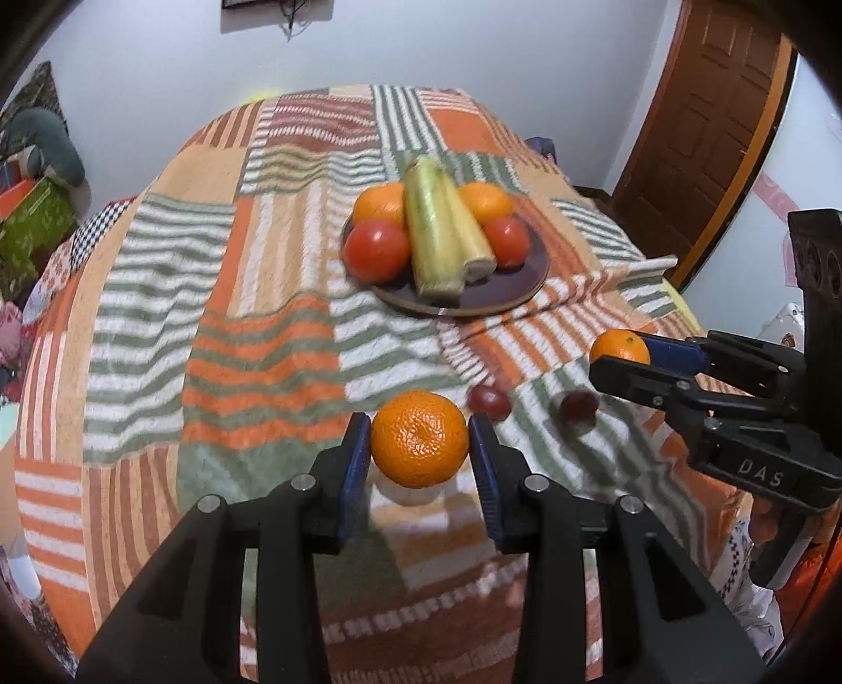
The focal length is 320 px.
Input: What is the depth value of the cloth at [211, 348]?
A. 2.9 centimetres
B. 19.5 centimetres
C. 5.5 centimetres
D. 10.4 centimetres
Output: B
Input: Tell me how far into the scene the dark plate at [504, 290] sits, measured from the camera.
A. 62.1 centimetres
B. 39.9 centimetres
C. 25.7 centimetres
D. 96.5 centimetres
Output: C
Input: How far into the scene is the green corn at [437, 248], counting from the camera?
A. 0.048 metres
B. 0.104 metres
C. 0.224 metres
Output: C
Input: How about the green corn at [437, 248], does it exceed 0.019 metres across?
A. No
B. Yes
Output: B
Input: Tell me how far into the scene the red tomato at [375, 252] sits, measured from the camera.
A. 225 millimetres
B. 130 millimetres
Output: A
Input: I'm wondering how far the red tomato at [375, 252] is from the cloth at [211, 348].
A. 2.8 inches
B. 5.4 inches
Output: B
